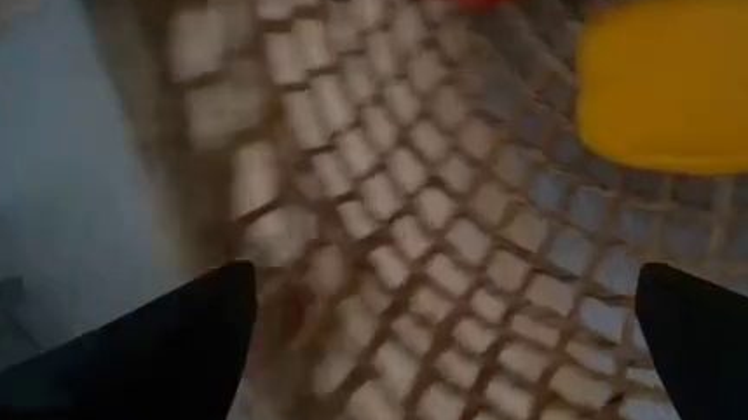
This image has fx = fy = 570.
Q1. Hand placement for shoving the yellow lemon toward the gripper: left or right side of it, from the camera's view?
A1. right

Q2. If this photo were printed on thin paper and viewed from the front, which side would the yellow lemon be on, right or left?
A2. right

